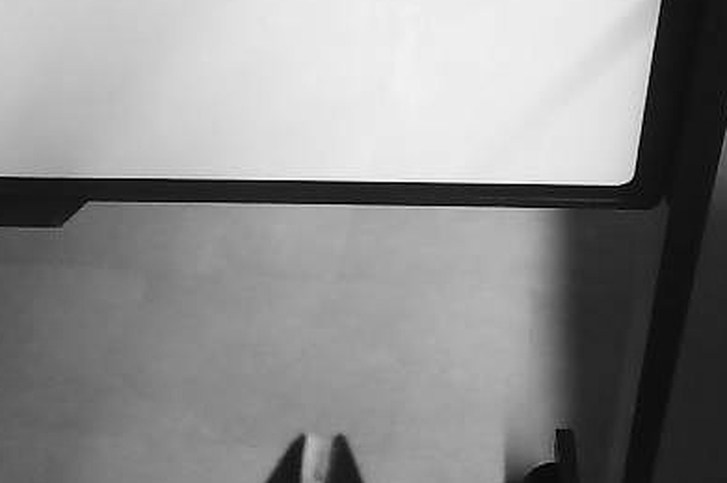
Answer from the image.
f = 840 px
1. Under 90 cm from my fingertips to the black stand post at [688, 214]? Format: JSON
{"value": true}
